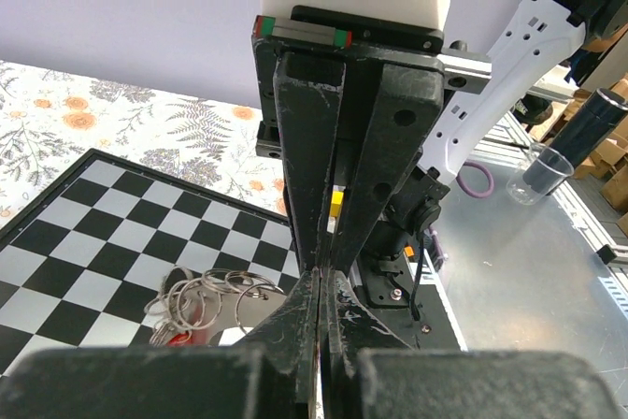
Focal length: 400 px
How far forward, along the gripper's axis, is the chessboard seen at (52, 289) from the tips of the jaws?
Roughly 105 mm ahead of the tips.
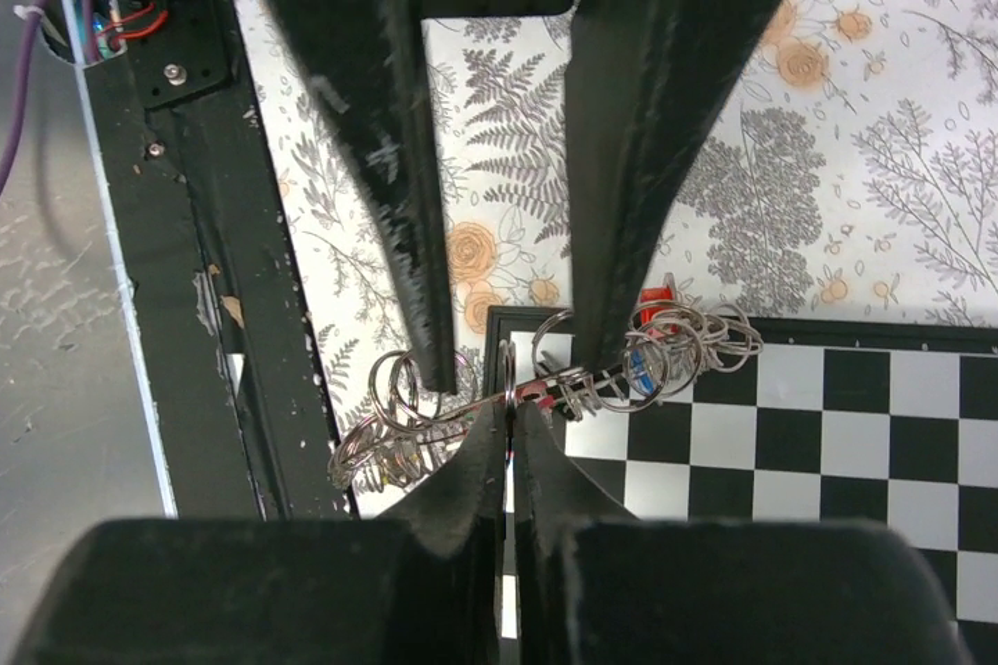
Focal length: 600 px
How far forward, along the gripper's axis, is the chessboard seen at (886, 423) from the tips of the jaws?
Roughly 94 mm ahead of the tips.
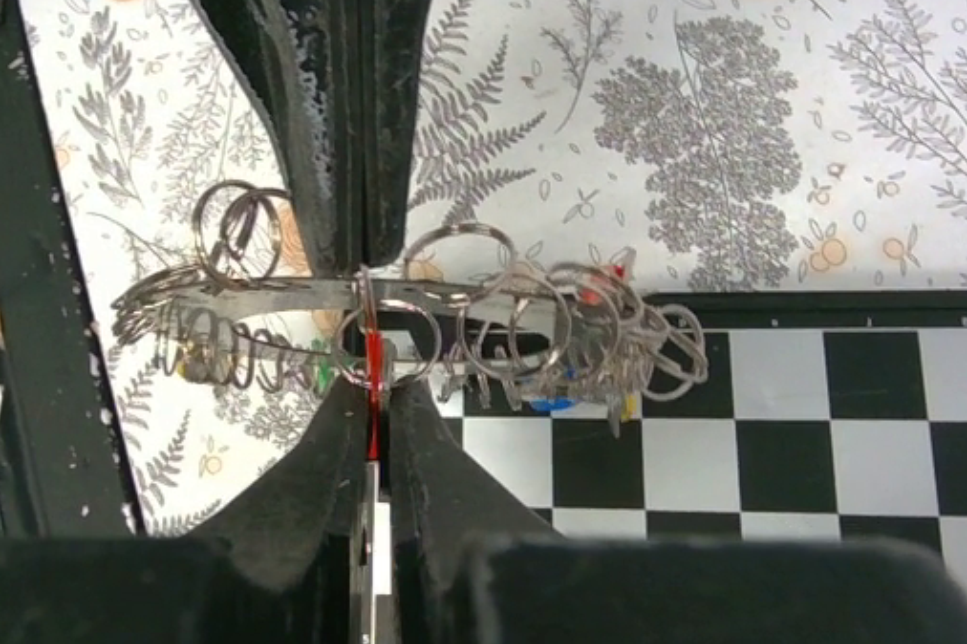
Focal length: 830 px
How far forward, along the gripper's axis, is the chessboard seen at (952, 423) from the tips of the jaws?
Roughly 80 mm ahead of the tips.
